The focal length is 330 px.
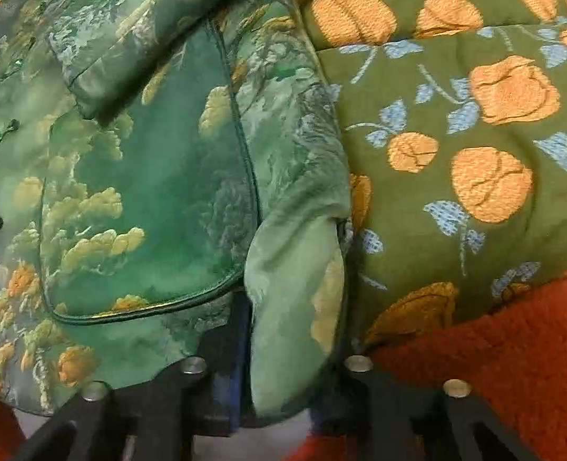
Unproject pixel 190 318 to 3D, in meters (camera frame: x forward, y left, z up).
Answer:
(0.128, 0.038, -0.037)

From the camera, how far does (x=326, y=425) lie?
0.219ft

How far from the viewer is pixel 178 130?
146 mm

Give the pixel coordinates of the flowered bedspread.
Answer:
(501, 109)

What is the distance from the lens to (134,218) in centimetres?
14.4

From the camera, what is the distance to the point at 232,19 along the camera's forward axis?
15.3cm

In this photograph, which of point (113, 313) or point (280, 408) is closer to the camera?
point (280, 408)

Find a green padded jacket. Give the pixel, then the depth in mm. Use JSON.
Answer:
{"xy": [138, 183], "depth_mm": 146}

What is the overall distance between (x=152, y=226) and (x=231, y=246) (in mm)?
43

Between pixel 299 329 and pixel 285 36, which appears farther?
pixel 285 36

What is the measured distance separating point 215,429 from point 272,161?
9.2cm

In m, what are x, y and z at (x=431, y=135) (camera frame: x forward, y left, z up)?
(0.128, -0.065, 0.041)

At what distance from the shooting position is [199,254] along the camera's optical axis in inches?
5.20

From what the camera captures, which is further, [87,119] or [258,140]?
[87,119]

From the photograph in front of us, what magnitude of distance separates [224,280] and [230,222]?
0.076 ft

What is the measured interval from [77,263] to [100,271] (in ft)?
0.068

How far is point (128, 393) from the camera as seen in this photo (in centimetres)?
6.5

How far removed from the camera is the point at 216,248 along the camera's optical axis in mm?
129

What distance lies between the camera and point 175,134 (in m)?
0.146
